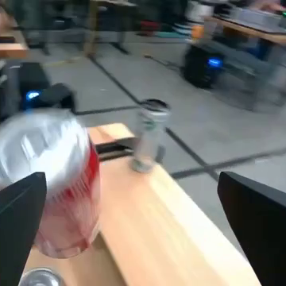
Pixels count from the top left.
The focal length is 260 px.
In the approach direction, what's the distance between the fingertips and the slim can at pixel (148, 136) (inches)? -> 15.3 inches.
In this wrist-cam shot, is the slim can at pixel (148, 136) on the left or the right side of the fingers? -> Right.
